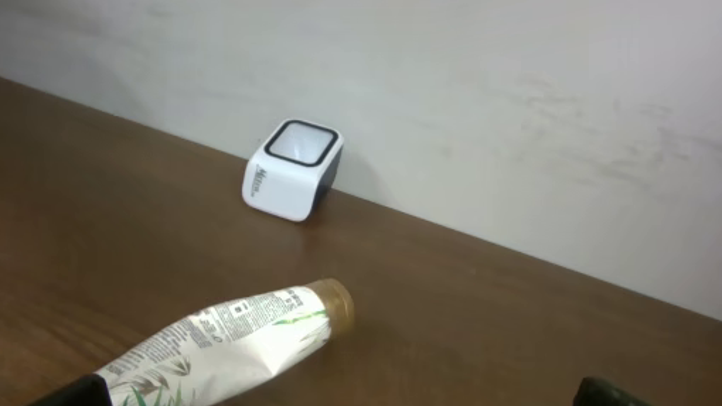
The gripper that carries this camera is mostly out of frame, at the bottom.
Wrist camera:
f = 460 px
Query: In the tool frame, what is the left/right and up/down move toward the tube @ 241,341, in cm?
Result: 6.3 cm to the left and 12.0 cm down.
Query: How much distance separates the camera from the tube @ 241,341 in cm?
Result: 30.3 cm.
